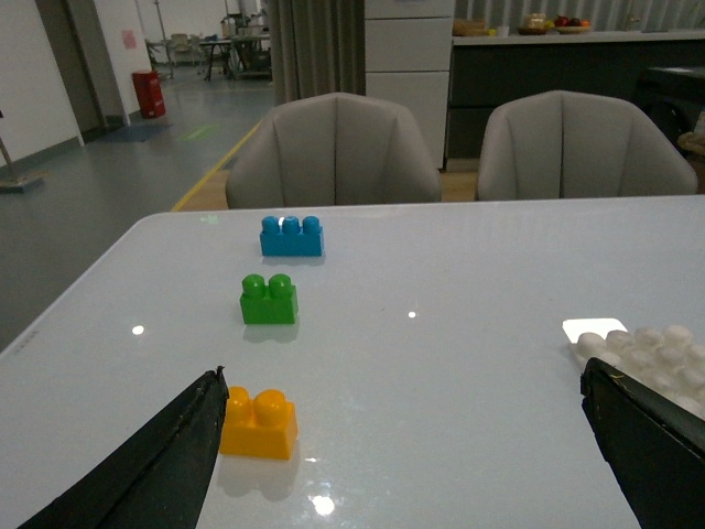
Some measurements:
1. Find the depth of pixel (x=140, y=476). In cm, please.
6.8 cm
2. what is distance between pixel (x=646, y=135) and pixel (x=408, y=349)
In cm, please.
84.6 cm
3. how far is pixel (x=486, y=386) from pixel (x=455, y=269) in real life
In cm, please.
24.1 cm
